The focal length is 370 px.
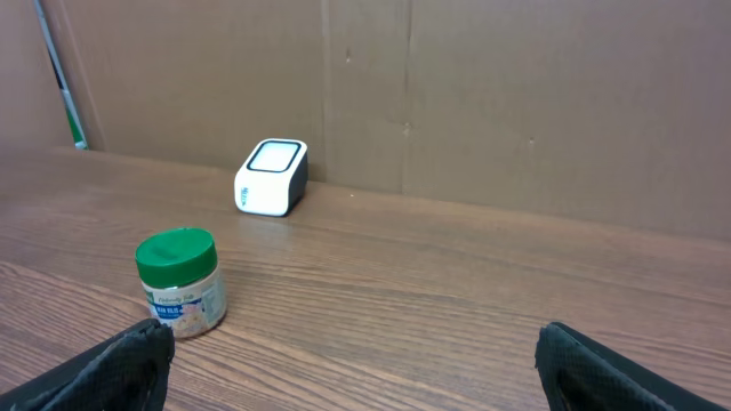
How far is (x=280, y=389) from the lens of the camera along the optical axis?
11.54 inches

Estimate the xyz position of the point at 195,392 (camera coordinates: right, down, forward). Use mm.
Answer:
(-131, 149, 291)

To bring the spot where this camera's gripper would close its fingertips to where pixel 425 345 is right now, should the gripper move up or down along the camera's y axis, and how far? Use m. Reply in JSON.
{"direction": "down", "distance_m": 0.094}

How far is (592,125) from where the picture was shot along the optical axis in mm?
515

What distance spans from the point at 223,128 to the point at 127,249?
1.144 ft

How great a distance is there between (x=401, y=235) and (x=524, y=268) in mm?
164

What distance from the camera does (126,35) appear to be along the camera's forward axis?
0.770 m

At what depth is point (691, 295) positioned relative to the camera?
0.402m

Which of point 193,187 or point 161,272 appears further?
point 193,187

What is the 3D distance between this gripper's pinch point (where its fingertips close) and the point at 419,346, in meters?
0.264

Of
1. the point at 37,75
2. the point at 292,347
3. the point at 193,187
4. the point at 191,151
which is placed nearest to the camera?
the point at 292,347

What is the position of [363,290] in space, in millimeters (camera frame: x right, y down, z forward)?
(2, 95, 408)

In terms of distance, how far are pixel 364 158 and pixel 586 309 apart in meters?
0.407

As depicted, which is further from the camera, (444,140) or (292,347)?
(444,140)

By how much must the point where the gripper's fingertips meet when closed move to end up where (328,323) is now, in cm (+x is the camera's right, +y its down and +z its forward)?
(-3.3, 8.2, 26.7)

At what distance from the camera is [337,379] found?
0.991 feet

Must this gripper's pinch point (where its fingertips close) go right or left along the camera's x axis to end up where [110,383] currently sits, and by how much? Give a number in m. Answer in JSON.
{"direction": "left", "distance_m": 0.049}

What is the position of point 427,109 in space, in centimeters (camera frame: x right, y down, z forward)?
(10.4, -15.0, 58.7)

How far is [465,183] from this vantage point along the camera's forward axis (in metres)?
0.613

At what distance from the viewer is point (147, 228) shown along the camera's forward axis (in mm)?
536

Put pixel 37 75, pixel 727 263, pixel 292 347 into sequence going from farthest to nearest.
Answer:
pixel 37 75 → pixel 727 263 → pixel 292 347

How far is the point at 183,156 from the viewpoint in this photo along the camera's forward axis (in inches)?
33.16

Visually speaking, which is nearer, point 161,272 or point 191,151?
point 161,272

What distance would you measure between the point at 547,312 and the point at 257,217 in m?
0.409

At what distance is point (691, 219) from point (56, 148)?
128.4 cm

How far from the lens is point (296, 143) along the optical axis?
0.617 metres

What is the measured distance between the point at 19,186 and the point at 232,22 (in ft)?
1.638
